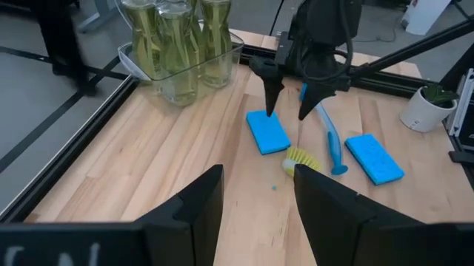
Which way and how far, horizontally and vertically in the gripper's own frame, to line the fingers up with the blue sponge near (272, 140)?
5.4 cm to the right; 11.4 cm down
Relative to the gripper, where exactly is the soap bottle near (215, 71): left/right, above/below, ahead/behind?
6.3 cm to the left; 0.9 cm up; 43.8 cm forward
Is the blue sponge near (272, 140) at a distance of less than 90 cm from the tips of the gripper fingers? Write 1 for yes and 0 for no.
1
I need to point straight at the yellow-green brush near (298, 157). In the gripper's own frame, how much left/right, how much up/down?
9.5 cm to the right; 12.8 cm down
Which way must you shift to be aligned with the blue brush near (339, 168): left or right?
Right
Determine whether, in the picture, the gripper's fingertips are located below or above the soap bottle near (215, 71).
Below
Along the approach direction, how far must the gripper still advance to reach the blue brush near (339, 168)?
Around 29.1 cm
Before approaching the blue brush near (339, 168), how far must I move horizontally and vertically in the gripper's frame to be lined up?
17.1 cm to the right; 15.0 cm down
